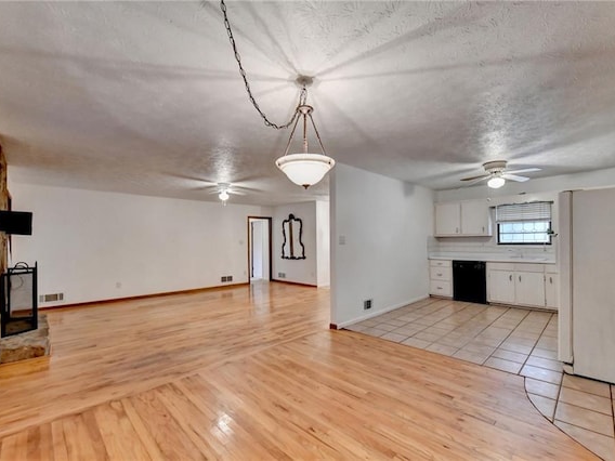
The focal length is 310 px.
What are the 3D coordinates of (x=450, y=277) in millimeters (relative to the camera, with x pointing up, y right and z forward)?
(-966, 2941, 6411)

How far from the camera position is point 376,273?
17.1 ft

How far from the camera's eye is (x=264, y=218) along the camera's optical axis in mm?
9681

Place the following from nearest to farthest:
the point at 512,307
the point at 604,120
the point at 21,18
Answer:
the point at 21,18, the point at 604,120, the point at 512,307

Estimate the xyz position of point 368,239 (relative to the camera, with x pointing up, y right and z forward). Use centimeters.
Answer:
(-15, 99, 507)

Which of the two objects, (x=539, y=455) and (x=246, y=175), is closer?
(x=539, y=455)

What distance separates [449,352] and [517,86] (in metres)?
2.77

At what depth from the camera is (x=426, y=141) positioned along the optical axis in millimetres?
3524

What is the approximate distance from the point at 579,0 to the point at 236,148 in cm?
311

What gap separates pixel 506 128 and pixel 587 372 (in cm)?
244

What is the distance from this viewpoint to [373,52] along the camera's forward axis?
5.96 feet

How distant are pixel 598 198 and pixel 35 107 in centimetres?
504

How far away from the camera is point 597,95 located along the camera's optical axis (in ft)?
7.99

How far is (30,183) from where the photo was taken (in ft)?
18.8

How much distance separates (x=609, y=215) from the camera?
288cm

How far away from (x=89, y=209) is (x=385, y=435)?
6.95 m

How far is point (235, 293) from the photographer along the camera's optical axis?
24.9ft

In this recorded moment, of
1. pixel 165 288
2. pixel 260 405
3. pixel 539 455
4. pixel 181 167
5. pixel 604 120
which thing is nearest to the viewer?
pixel 539 455

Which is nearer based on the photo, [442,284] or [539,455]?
[539,455]

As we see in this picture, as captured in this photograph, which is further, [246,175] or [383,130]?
[246,175]

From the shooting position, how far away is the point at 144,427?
2183 millimetres

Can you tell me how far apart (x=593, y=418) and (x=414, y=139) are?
281 centimetres

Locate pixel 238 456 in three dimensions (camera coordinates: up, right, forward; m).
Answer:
(-1.39, -0.42, 1.91)
